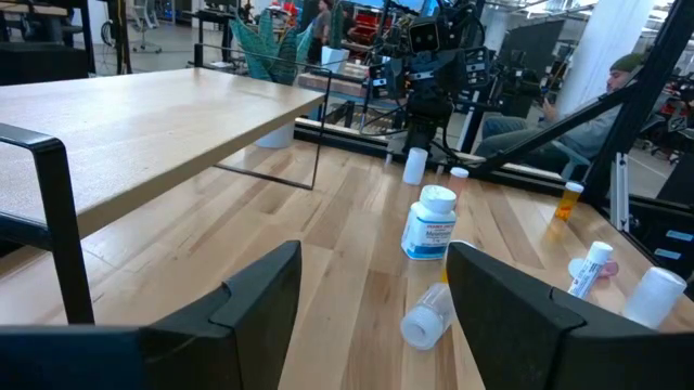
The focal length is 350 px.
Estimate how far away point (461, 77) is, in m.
0.543
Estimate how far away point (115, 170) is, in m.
0.178
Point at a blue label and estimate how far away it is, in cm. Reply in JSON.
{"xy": [676, 234], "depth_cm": 68.8}
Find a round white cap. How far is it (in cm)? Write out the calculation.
Pixel: (420, 324)
Edges: (406, 314), (436, 340)
Size in the image = sqrt((436 - 406)^2 + (340 - 314)^2) = 40 px
True size: about 3.1 cm
Distance from the camera = focal length * true size / size in the image = 350 * 3.1 / 40 = 27.1 cm
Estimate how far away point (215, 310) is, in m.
0.063
